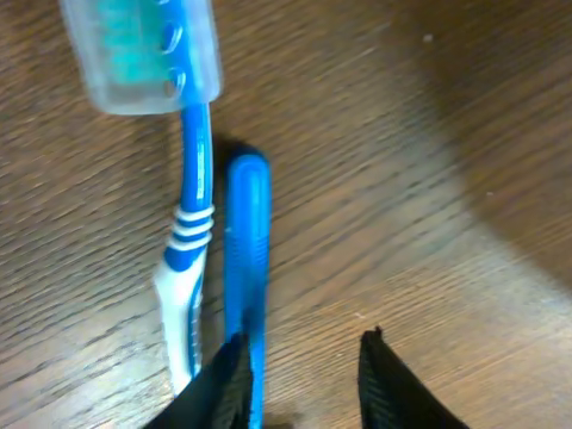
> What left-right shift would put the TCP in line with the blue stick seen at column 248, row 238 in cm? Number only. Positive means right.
-1.4
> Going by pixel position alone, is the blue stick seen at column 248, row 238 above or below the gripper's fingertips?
above
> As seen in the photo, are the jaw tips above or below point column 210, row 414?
above
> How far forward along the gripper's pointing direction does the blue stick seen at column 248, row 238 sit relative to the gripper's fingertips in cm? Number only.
1.4
